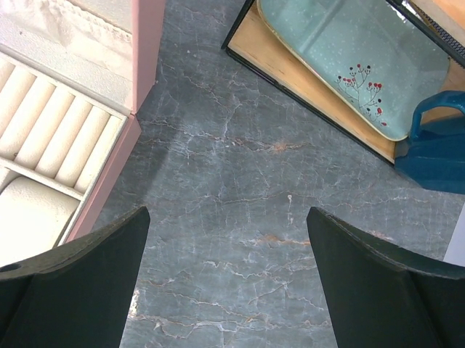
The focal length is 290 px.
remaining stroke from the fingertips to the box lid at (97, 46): 0.087 m
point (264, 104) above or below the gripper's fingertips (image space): above
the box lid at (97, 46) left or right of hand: left
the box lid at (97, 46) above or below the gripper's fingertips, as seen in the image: above
